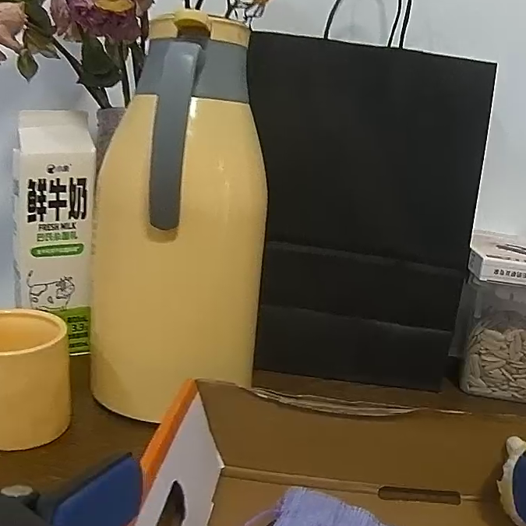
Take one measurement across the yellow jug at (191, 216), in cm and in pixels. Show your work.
Real size ≈ 13.1 cm
Endpoints: (95, 211), (265, 220)
Apparent size = √((265 − 95)² + (220 − 211)²) = 170 px
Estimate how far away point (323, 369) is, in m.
0.579
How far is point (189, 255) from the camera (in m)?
0.406
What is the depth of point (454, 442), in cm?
38.2
